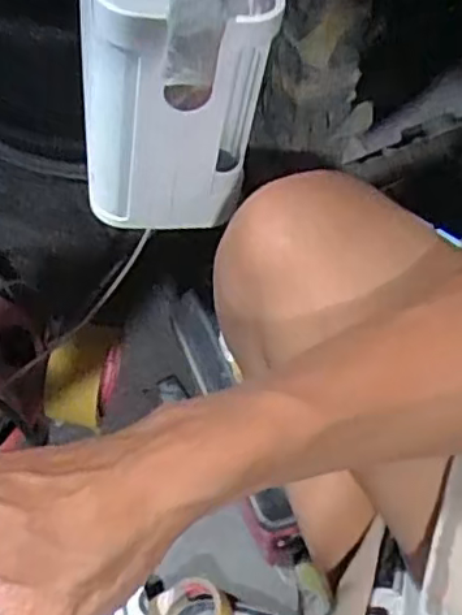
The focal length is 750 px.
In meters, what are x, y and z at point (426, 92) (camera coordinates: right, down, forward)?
(0.237, -0.261, 0.919)

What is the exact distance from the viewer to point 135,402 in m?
0.74

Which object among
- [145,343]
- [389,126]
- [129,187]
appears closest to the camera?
[129,187]

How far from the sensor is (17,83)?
2.399 ft

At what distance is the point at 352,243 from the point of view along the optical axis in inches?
14.94

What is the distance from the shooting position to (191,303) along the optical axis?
1.891 ft

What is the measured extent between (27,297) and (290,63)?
0.34m

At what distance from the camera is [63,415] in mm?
679

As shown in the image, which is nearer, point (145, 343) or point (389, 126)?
point (145, 343)

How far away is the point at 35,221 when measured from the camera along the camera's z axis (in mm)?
809

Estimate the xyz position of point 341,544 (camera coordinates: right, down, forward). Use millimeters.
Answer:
(63, 136, 436)

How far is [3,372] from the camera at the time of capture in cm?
65.8

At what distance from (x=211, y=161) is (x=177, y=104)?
0.05 m

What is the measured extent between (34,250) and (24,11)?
0.810 ft

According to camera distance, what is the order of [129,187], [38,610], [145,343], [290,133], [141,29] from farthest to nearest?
[145,343]
[290,133]
[129,187]
[141,29]
[38,610]

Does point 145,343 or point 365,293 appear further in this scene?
point 145,343

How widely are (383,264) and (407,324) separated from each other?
5.8 cm

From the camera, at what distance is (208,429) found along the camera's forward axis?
304 mm

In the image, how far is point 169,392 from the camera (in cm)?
73.8

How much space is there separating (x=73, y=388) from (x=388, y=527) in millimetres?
346

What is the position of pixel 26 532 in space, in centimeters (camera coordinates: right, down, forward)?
(-7.5, 8.3, 27.8)

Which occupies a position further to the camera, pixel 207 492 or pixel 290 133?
pixel 290 133

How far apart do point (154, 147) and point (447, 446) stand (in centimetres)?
22.3
